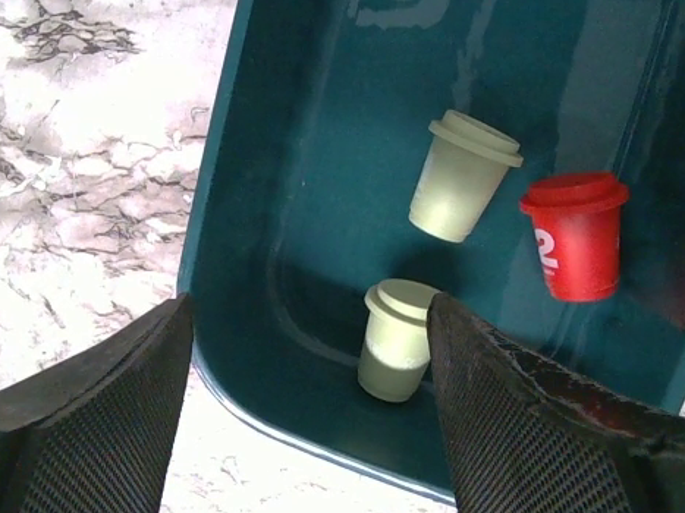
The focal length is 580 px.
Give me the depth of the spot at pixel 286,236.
roughly 25.3 centimeters
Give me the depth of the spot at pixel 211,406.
roughly 27.6 centimeters
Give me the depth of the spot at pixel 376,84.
roughly 24.0 centimeters
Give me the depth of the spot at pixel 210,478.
roughly 28.1 centimeters
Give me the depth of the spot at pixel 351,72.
roughly 24.1 centimeters
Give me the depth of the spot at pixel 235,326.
roughly 22.8 centimeters
